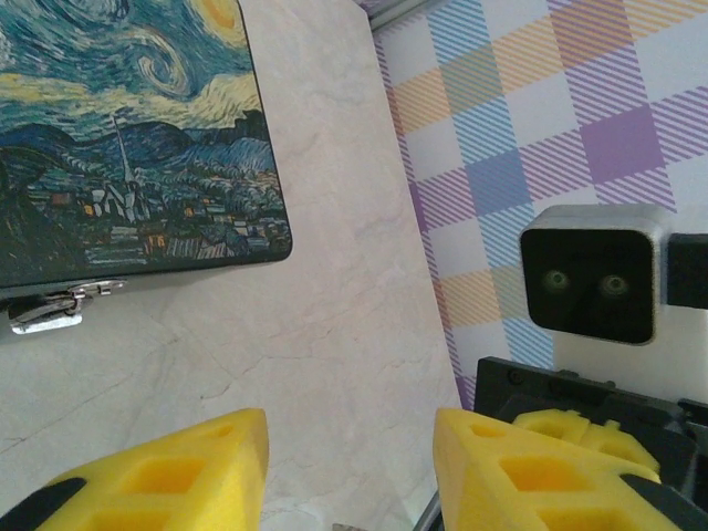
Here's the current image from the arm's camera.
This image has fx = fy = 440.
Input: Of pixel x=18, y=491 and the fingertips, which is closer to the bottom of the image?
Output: Pixel x=18, y=491 is closer to the bottom edge than the fingertips.
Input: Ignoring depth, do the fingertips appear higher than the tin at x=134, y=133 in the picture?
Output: No.
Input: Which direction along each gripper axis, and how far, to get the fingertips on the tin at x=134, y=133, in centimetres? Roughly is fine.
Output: Roughly 10 centimeters left, 4 centimeters up and 13 centimeters forward.
